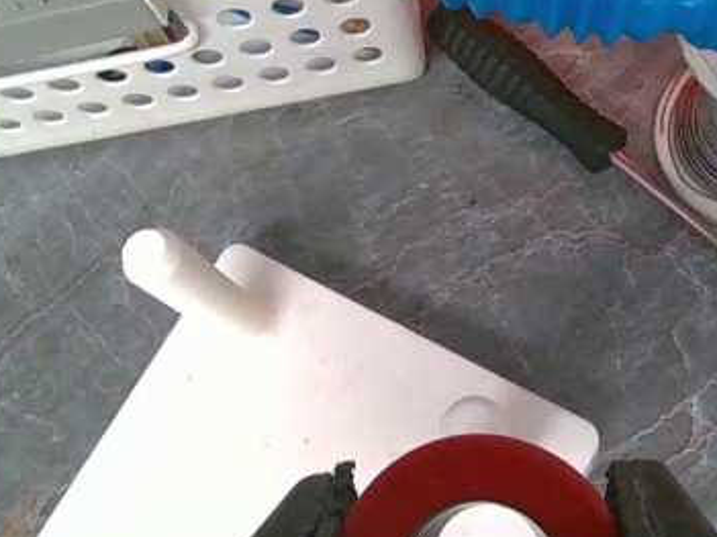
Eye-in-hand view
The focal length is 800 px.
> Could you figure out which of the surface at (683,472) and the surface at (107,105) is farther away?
The surface at (107,105)
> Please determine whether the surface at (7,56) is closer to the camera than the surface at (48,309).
Yes
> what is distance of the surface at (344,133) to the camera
Approx. 10.1in
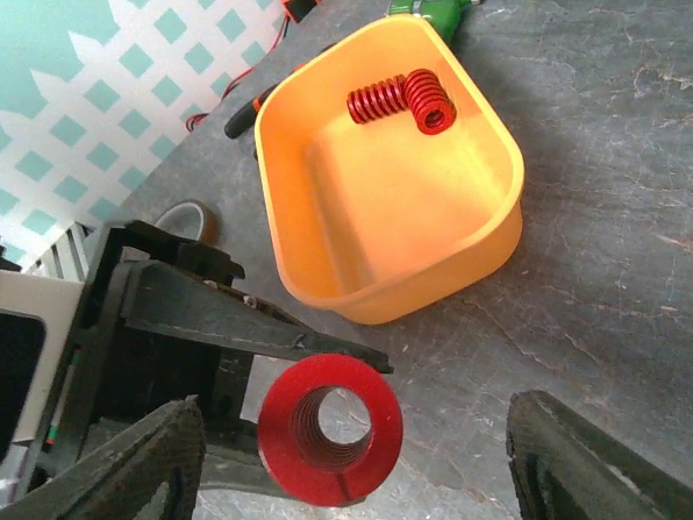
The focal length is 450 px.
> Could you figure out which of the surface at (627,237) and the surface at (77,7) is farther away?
The surface at (77,7)
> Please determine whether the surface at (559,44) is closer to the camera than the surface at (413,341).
No
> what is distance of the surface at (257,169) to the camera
Approx. 18.2in
